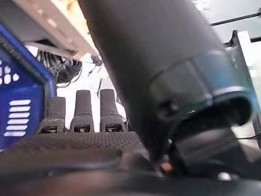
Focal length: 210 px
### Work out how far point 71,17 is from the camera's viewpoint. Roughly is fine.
11 inches

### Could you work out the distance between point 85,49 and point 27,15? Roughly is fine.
5 inches

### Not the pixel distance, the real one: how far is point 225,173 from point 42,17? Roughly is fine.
13 inches

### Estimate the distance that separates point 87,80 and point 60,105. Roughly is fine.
32 inches

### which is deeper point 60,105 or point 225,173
Point 60,105

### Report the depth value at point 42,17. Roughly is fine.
12 inches

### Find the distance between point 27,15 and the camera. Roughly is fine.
13 inches

